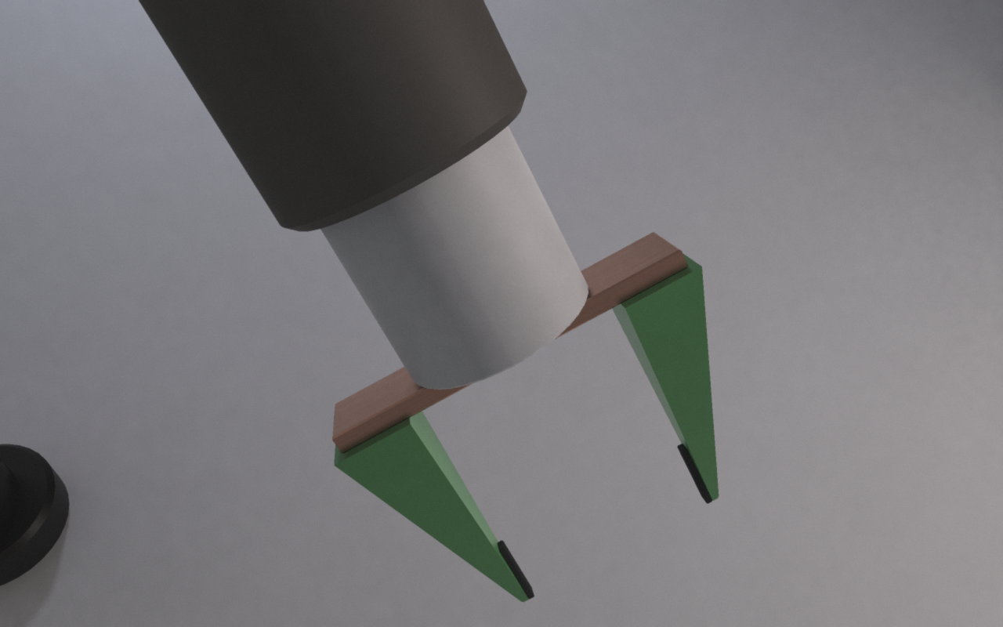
camera to the spot at pixel (678,299) distance pls
Tell me briefly.
=> Roughly 23.4 centimeters from the viewpoint.
Which of the spot at pixel (277,408) or the spot at pixel (373,492) is the shorter distance from the camera? Answer in a sentence.
=> Pretty sure it's the spot at pixel (373,492).
If I'm looking through this camera, how far away is the spot at pixel (320,237)? Tell me briefly.
=> Depth: 83.2 centimeters.
Range to the spot at pixel (450,464)? Tell me briefly.
=> Maybe 26.3 centimeters.
How far into the scene is the spot at pixel (345,243), counting from the camera? Tell me briefly.
=> Estimated at 21.3 centimeters.
how far is it the spot at pixel (345,243) to the spot at pixel (320,237)
Answer in a sentence.
=> The distance is about 63.7 centimeters.
Quick check: how far is the spot at pixel (678,299) from the spot at pixel (450,464)? Answer in a sentence.
=> They're about 8.7 centimeters apart.
